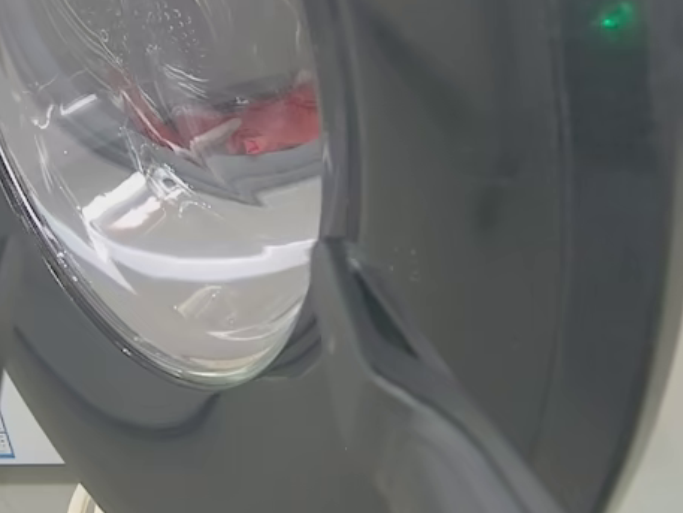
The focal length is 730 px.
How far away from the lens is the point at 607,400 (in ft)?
0.439

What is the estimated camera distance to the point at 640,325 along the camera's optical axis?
0.129m

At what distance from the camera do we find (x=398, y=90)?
0.133 meters

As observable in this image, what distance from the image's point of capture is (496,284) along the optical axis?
0.447ft

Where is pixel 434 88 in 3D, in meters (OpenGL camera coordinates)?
(0.016, 0.029, -0.128)

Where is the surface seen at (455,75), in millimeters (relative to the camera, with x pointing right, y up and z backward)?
(18, 30, -124)

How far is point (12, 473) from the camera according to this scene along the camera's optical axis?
67.6 centimetres

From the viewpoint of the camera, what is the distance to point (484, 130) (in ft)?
0.414

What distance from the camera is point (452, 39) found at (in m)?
0.122

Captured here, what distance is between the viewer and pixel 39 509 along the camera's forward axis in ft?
2.118

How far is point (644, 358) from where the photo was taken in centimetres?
13.1
